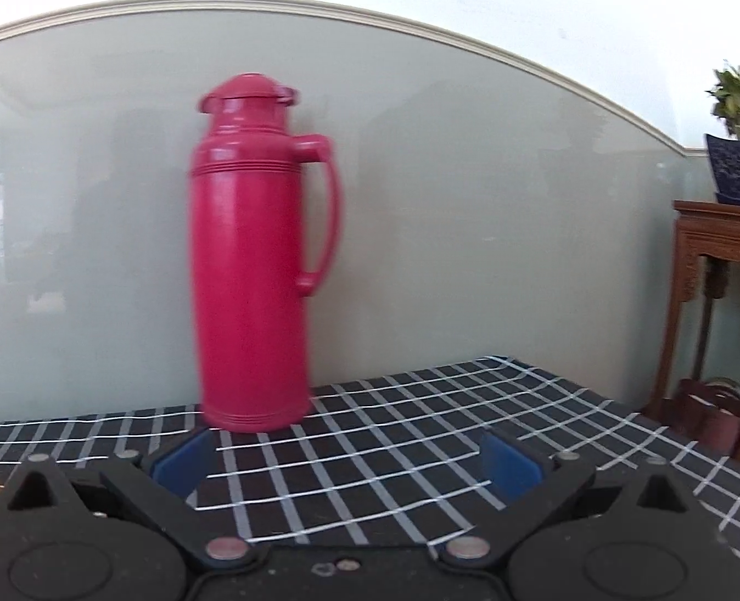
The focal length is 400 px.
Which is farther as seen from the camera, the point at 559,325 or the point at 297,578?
the point at 559,325

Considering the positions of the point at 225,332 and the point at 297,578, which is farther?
the point at 225,332

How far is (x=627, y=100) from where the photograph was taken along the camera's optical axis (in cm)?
85.7

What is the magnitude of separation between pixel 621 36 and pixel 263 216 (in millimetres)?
1194

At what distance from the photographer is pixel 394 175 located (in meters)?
0.595

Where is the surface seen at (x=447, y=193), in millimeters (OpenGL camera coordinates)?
(124, 173, -635)

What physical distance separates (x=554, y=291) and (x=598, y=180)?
0.297m

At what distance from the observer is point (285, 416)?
438 mm

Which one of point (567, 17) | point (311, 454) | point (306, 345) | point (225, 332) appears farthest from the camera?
point (567, 17)

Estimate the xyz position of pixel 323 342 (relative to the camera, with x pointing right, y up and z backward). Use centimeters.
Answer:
(-6.7, -6.0, -58.1)

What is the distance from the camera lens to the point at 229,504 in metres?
0.293

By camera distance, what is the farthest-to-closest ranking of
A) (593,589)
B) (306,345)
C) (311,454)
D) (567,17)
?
1. (567,17)
2. (306,345)
3. (311,454)
4. (593,589)

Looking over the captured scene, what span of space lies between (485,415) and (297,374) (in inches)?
9.13

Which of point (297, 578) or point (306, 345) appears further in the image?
point (306, 345)

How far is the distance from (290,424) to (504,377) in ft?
1.090

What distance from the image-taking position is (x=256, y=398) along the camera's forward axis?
1.390ft

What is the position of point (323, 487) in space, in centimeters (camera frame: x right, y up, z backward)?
(-4.0, -16.2, -32.8)

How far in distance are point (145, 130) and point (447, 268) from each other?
49.5 cm

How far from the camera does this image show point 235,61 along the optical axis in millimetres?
476

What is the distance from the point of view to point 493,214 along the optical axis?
2.225ft

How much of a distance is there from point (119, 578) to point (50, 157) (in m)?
0.568

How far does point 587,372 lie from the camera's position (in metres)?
0.858

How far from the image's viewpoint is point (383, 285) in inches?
24.00
